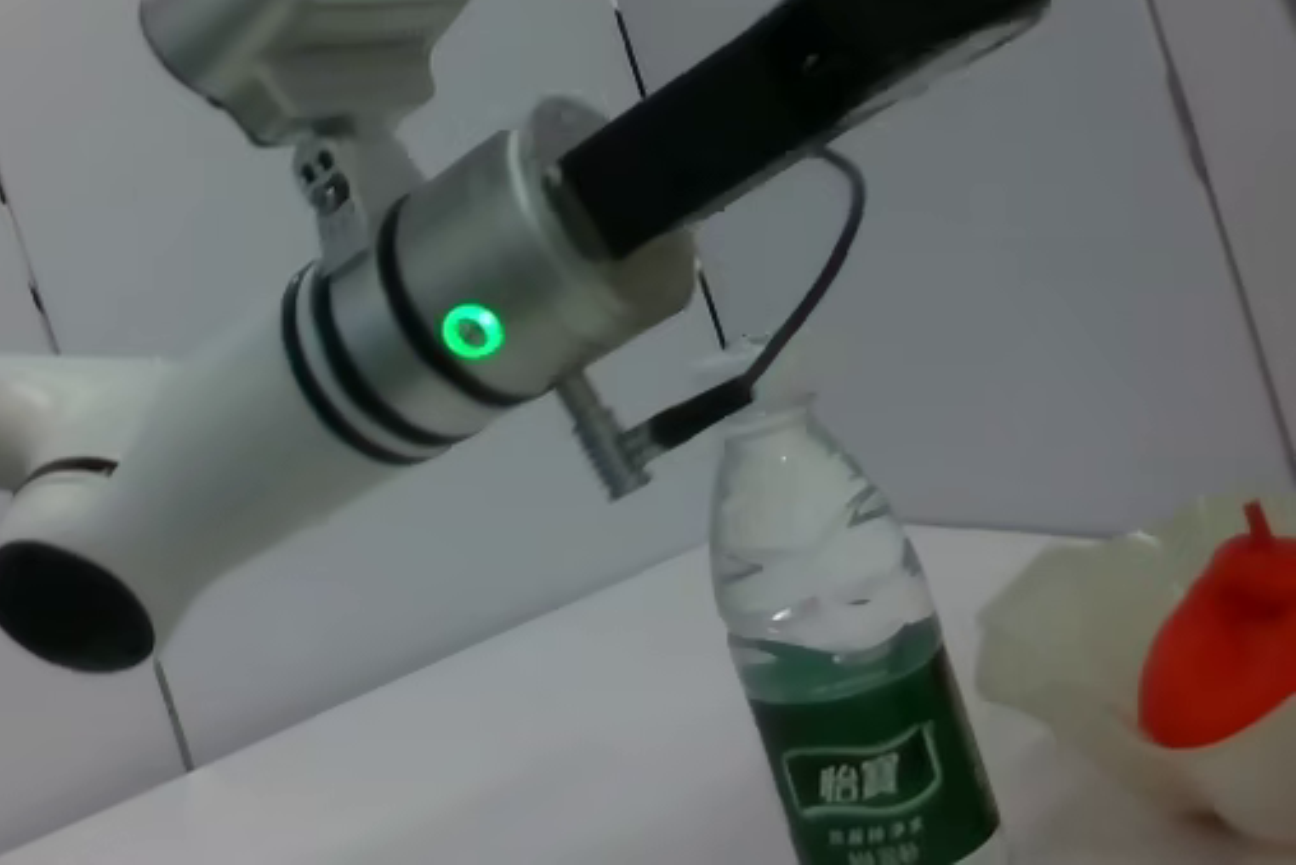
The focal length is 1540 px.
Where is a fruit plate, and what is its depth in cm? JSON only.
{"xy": [1095, 623], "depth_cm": 54.3}
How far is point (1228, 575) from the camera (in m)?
0.471
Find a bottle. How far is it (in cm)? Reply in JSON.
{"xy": [850, 677], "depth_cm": 42.7}
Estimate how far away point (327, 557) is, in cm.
91.6
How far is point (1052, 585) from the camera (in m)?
0.553
